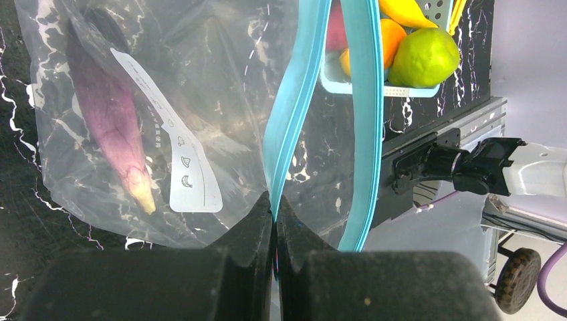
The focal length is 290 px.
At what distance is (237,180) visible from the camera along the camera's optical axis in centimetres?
35.7

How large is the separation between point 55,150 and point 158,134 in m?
0.088

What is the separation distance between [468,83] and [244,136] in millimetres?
501

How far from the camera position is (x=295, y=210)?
1.376 feet

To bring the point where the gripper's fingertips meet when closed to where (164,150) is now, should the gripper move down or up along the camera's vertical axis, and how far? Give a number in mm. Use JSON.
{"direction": "up", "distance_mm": 31}

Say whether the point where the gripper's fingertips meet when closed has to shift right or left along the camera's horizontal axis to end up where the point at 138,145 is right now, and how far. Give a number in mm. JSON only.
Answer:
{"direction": "left", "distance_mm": 138}

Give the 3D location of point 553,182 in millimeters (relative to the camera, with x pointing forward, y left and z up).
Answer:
(369, -356, -25)

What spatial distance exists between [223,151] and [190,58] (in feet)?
0.349

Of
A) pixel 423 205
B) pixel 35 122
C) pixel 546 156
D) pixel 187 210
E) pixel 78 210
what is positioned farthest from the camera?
pixel 423 205

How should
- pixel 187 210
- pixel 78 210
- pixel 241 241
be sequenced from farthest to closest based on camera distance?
1. pixel 187 210
2. pixel 78 210
3. pixel 241 241

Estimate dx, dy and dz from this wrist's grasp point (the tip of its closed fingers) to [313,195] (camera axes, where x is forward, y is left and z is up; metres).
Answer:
(0.280, -0.055, -0.030)

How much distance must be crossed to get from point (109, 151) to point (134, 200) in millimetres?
56

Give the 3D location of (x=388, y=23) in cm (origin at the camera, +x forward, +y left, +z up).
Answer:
(36.7, -14.0, 18.0)

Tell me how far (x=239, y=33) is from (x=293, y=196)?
0.731ft

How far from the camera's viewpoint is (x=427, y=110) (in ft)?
1.726

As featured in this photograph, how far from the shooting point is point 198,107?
312mm

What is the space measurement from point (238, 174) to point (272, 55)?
0.148 metres

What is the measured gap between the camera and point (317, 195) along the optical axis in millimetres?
434

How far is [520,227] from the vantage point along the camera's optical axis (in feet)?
2.328

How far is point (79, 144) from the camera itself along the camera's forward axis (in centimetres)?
26.3

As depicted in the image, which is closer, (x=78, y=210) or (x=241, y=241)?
(x=241, y=241)

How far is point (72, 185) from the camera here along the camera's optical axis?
26.7 cm

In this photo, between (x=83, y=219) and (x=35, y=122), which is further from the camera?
(x=83, y=219)

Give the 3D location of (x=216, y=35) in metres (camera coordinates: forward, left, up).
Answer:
(0.304, 0.065, 0.135)

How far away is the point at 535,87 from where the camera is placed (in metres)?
0.610

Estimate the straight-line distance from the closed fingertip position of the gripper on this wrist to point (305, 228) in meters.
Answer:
0.056

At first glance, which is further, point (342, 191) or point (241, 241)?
point (342, 191)
